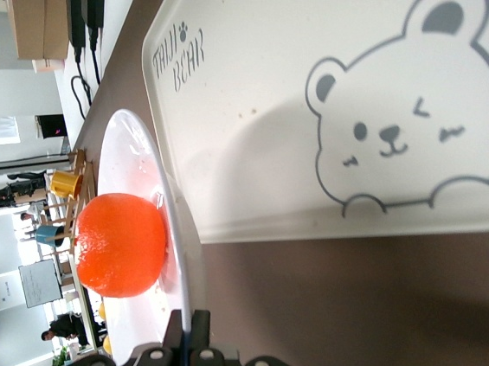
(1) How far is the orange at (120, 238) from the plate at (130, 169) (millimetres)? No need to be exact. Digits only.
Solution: 63
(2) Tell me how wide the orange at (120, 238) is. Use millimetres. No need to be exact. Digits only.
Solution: 53
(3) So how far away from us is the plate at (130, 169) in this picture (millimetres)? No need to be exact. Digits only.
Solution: 242
